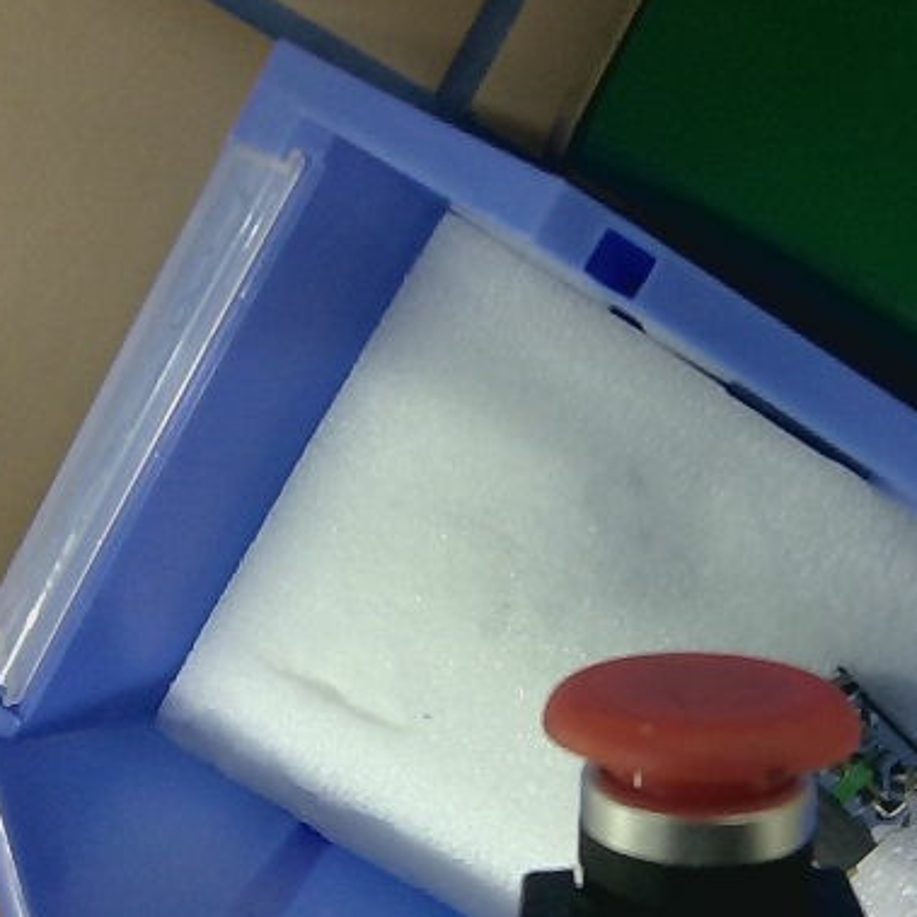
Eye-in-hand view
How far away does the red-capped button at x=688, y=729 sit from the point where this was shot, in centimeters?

~14.4 centimeters

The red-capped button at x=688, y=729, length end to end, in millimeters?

~42 millimeters

